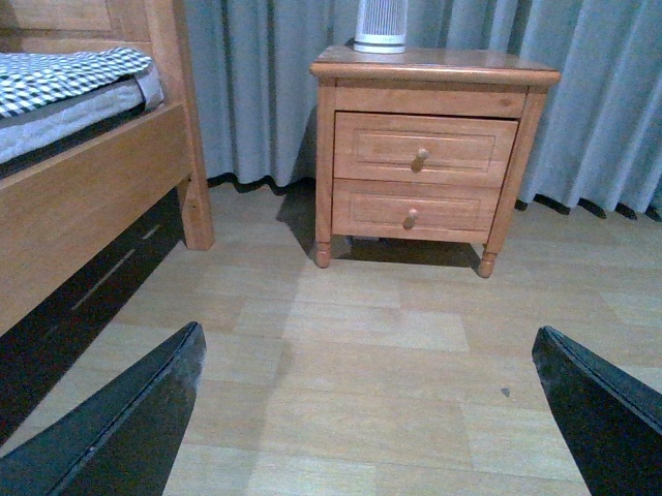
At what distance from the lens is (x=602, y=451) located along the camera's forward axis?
79mm

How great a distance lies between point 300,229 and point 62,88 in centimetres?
72.2

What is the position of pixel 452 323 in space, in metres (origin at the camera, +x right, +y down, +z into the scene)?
(0.260, 0.149, 0.879)

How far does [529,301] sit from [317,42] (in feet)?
2.770

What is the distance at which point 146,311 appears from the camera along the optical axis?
876 mm

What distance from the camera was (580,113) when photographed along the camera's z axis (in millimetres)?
1149

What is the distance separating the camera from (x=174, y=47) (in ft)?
2.637

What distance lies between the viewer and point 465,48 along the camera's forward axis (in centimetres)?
104.8

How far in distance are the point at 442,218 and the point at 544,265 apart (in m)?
0.365

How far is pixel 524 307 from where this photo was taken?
0.925 metres

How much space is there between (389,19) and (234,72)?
46.5cm

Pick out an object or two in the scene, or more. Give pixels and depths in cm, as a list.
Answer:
- floor (341, 310): 91.3 cm

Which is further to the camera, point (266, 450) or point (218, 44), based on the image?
point (218, 44)

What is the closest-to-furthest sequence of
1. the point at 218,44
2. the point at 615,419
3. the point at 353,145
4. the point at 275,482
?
the point at 615,419 < the point at 275,482 < the point at 353,145 < the point at 218,44

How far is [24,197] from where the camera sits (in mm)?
498

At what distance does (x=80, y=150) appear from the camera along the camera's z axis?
0.587m

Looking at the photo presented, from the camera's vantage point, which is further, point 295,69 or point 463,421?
point 295,69

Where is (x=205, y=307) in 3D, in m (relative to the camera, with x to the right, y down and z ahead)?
(-0.275, 0.118, 0.906)
